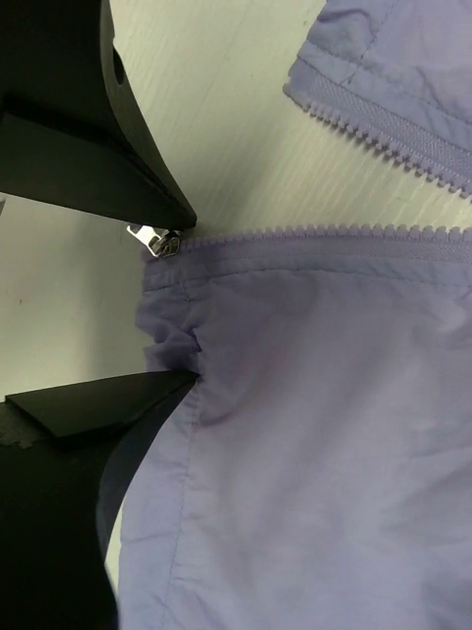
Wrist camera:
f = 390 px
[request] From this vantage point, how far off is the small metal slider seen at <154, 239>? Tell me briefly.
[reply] It's about 151mm away.
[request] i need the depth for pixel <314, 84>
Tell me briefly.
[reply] It's roughly 124mm from the lens.
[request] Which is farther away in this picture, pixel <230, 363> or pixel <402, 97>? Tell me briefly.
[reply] Pixel <230, 363>, it's more distant.
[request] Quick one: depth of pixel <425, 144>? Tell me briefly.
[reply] 109mm or so.
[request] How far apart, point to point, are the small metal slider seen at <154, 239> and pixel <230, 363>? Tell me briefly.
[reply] roughly 57mm
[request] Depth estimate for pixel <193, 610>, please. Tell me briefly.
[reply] It's roughly 146mm from the lens.
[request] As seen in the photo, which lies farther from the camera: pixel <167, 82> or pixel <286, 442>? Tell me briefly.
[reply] My answer is pixel <167, 82>.
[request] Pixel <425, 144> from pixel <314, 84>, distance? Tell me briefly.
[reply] Roughly 42mm in a straight line.
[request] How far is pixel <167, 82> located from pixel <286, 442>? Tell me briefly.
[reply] Roughly 145mm in a straight line.
